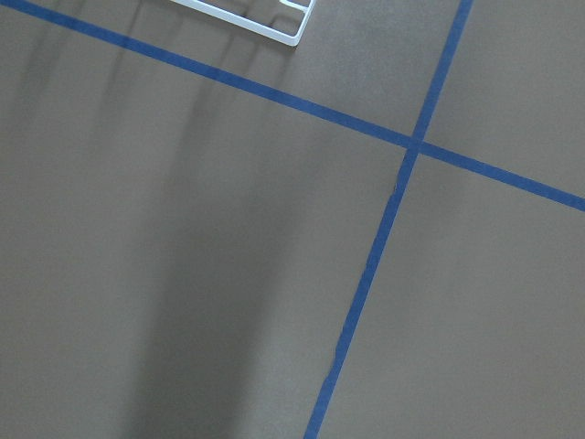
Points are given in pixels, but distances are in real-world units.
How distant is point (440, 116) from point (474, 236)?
0.334ft

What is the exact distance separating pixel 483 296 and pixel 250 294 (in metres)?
0.19

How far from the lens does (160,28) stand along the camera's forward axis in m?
0.35

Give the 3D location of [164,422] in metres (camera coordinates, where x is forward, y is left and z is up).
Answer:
(0.340, 0.104, -0.165)

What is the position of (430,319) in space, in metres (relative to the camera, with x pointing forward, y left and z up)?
(0.341, -0.111, -0.082)

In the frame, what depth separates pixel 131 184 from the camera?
347mm

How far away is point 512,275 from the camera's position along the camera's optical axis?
0.34 m

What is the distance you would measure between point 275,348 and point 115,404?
0.14 metres

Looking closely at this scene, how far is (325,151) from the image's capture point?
13.66 inches

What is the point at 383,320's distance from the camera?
341 millimetres

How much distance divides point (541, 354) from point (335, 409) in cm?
17.2

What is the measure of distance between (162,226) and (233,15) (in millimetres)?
183

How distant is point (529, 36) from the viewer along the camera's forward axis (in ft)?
1.15

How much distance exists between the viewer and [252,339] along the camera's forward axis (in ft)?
1.12

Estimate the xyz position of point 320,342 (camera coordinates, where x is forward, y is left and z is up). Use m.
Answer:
(0.341, -0.022, -0.100)

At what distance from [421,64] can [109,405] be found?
1.238 ft

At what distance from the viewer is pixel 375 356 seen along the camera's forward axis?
1.116 ft

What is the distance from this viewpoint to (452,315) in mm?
341
